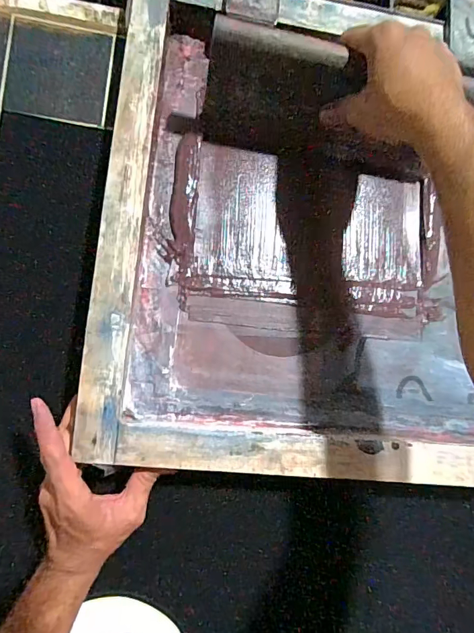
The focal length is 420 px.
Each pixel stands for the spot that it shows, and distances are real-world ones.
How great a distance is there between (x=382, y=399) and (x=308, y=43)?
33.4cm

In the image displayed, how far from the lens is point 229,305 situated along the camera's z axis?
1.365 ft

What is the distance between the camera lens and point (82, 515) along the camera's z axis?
34.1 centimetres

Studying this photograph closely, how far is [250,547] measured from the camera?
497 millimetres

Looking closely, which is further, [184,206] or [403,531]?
[403,531]

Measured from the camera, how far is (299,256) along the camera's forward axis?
0.436 m

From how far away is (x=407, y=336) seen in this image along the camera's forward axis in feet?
1.442

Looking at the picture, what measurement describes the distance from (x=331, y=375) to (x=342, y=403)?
30mm

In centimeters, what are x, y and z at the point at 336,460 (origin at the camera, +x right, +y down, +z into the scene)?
(9.1, 13.2, 38.2)

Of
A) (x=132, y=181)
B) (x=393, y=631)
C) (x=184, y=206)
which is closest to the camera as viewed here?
(x=132, y=181)

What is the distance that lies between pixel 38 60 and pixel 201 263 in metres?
0.264

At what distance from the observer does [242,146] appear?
1.406 ft

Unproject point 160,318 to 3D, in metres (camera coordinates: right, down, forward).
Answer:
(-0.074, 0.002, 0.403)

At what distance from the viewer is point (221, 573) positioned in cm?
48.1

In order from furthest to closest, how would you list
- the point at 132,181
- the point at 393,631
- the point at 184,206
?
1. the point at 393,631
2. the point at 184,206
3. the point at 132,181

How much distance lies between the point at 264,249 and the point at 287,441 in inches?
7.51

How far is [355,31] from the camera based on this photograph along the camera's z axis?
1.098ft

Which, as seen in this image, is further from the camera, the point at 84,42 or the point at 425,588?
the point at 425,588

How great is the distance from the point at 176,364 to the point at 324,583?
33.0 centimetres

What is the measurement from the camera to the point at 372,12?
423 millimetres

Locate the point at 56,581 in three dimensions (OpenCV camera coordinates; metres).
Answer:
(-0.148, 0.217, 0.341)

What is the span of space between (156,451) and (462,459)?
0.291 metres

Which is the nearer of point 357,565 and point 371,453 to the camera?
point 371,453
